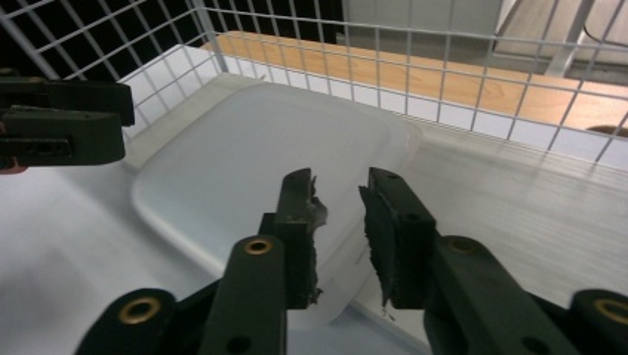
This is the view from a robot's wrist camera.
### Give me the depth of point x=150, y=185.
About 16.8 centimetres from the camera.

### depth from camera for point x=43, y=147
13.5 centimetres, roughly.

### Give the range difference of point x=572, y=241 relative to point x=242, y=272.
Depth difference is 10.5 centimetres.

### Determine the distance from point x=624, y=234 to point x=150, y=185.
Roughly 24.8 centimetres.

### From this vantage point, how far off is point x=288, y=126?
Its depth is about 18.4 centimetres.

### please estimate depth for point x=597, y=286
Estimated at 15.2 centimetres.

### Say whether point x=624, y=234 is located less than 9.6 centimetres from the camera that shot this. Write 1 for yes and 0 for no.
0

